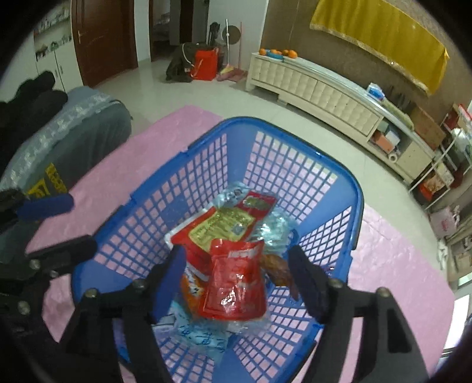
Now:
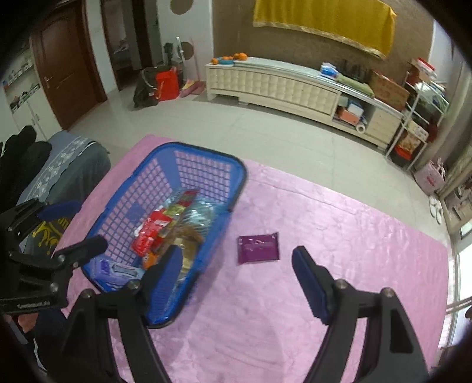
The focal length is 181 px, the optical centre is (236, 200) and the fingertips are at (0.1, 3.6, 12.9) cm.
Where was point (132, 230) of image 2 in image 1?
[164, 234]
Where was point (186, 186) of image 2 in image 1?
[250, 184]
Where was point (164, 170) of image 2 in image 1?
[228, 155]
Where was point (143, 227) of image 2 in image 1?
[179, 233]
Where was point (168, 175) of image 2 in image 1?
[231, 164]
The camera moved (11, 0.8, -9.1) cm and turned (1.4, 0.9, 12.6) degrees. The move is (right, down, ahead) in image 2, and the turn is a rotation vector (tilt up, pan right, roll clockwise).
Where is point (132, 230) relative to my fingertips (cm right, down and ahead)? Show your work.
Same point in image 1: (164, 234)
Lens distortion: too large to triangulate
Depth by eye ~ 27.9 cm
Right of the camera ~ -18.4 cm
Down from the camera ~ 5.3 cm
Offset = (right, down, depth) - fingertips = (-18.4, 5.3, 27.9) - (0.1, 3.6, 12.9) = (-18.5, 1.7, 15.0) cm
Between the fingers? no
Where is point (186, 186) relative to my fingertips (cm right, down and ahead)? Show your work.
Same point in image 1: (250, 184)
Lens distortion: small
Without the rotation = (250, 184) rotated by (-1.4, -0.9, -12.6) degrees = (244, 186)
Shift in x = 244 - 186 = 58 px
Pixels from centre = 244 - 236 = 8 px
Depth = (focal length * move right - pixels from centre * move ahead) / shift = (181 * 11 - 8 * (-9.1)) / 58 = (1991 - (-72.8)) / 58 = 2063.8 / 58 = 35.6 cm
Right of the camera ~ -10.1 cm
Down from the camera ~ -2.8 cm
Offset = (right, down, depth) - fingertips = (-10.1, -2.8, 35.6) - (0.1, 3.6, 12.9) = (-10.2, -6.4, 22.7) cm
Between the fingers? no
